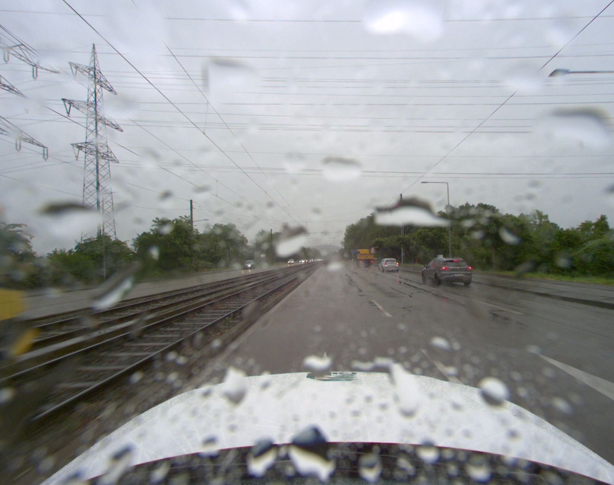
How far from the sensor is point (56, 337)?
779cm

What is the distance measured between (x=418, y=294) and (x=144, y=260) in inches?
1451

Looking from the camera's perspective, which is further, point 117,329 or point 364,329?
point 117,329

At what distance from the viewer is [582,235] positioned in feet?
68.5

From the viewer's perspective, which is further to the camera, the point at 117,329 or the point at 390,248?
the point at 390,248

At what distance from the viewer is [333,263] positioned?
5235 cm

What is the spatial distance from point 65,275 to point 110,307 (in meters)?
5.44

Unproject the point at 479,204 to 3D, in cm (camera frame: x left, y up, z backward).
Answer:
(-3847, 827, -6637)

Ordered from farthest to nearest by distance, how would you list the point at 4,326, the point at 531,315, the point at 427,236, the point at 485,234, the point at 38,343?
the point at 427,236 > the point at 485,234 > the point at 531,315 > the point at 38,343 > the point at 4,326

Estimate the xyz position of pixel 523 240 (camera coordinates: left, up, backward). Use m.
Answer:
(-14.84, 0.10, -20.11)

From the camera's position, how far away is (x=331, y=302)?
34.3 ft

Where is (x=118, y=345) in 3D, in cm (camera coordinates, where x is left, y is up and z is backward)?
(376, -205, -636)

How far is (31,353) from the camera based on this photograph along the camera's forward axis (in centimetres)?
575

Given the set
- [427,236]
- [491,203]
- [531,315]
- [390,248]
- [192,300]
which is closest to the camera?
[531,315]

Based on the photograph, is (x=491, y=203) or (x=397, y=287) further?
(x=491, y=203)

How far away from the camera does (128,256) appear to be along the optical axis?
3923 cm

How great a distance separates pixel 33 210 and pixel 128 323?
13.3 feet

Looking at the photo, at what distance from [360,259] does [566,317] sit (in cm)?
4498

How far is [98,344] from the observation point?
6609mm

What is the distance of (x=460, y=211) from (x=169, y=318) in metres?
67.0

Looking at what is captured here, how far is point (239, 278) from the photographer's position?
27.6 metres

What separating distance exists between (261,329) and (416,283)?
1264 cm

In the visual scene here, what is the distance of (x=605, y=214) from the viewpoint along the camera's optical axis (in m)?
20.3
